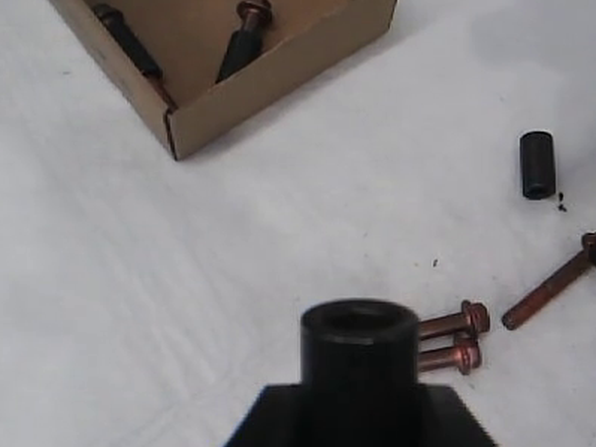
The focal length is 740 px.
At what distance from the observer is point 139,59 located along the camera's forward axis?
1.279 ft

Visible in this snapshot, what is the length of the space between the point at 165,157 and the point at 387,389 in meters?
0.30

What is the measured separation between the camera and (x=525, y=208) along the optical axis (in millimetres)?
381

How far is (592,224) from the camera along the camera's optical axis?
0.38m

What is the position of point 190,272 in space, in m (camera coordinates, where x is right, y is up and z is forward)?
(-0.052, -0.024, 0.359)

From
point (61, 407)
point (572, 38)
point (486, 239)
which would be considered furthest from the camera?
point (572, 38)

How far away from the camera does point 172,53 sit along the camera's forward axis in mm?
405

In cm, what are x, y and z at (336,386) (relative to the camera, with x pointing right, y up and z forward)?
(0.5, -2.3, 10.2)

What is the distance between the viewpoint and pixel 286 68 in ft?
1.23

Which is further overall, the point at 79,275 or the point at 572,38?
the point at 572,38

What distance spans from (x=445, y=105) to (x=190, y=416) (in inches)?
8.29

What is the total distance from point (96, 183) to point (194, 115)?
63mm

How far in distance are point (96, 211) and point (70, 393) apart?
0.289ft

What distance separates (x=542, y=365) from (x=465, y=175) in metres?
0.11

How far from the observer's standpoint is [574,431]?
1.110ft

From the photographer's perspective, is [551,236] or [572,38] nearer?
[551,236]

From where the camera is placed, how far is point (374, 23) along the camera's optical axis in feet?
1.30

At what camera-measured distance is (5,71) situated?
39.6 cm

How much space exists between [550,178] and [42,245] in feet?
0.83

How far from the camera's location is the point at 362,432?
102 mm

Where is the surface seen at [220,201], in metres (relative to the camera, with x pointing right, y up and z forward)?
(-0.039, 0.011, 0.374)

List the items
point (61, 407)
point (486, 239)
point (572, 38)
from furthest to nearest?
1. point (572, 38)
2. point (486, 239)
3. point (61, 407)

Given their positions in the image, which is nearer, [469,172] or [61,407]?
[61,407]
